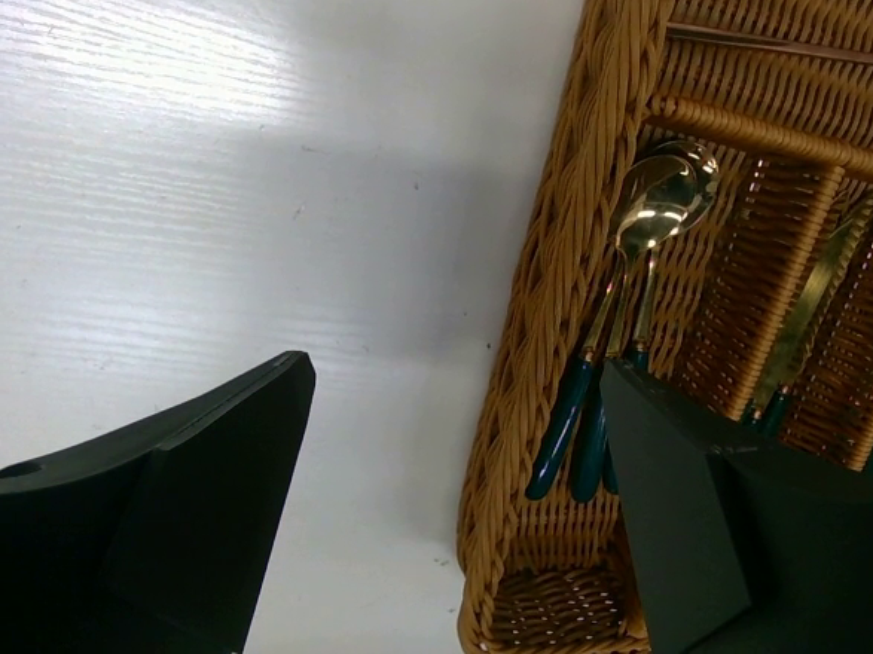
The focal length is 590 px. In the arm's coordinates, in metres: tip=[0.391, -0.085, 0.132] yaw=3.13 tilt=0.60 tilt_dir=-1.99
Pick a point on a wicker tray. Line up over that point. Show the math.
Wicker tray: pixel (811, 137)
Going straight down, the gripper lands at: (394, 253)
Error right in the image ≈ 0.151 m
Error up in the image ≈ 0.052 m
Image right, in the arm's axes = (cos(yaw), sin(yaw)) = (cos(3.13), sin(3.13)) = (-1.000, 0.012)
Image up, in the arm's axes = (-sin(yaw), cos(yaw)) = (-0.012, -1.000)
Move = error right × image right + error up × image up = 0.151 × (-1.000, 0.012) + 0.052 × (-0.012, -1.000) = (-0.152, -0.050) m
Goal = tip + move = (0.391, -0.085) + (-0.152, -0.050) = (0.239, -0.135) m
Length of the move = √((-0.152)² + (-0.050)²) = 0.160 m
Already lined up (within 0.02 m)? 0.160 ≥ 0.02, so no
